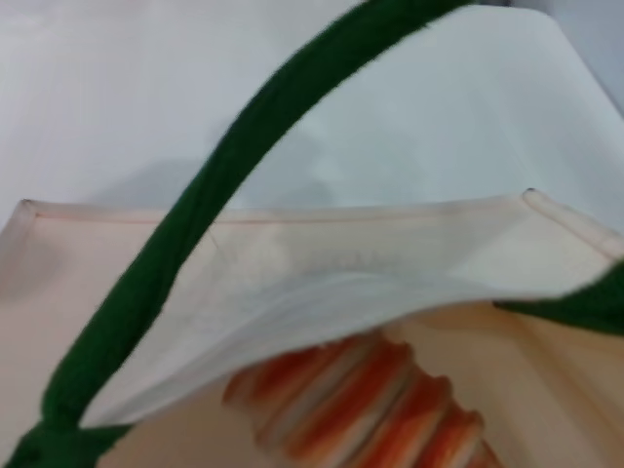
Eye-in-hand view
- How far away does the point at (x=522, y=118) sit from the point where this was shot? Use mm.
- 518 millimetres
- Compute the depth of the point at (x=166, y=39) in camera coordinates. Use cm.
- 53.7 centimetres
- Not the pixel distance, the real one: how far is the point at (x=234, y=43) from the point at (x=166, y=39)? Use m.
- 0.061 metres
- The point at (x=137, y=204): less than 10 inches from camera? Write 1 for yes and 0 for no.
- 0
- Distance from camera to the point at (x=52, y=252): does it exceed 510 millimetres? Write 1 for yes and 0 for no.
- 0
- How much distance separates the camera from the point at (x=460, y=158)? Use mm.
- 473 millimetres
